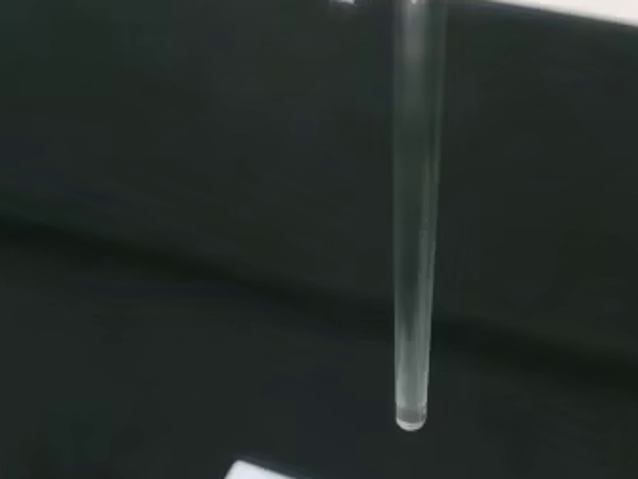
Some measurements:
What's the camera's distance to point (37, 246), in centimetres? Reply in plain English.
The camera sees point (37, 246) at a depth of 61.8 centimetres.

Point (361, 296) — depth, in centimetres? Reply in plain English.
The distance between the lens and point (361, 296) is 59.7 centimetres.

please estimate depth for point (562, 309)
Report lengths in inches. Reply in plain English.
In camera coordinates, point (562, 309) has a depth of 23.4 inches.

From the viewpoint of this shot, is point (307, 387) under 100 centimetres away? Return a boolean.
True

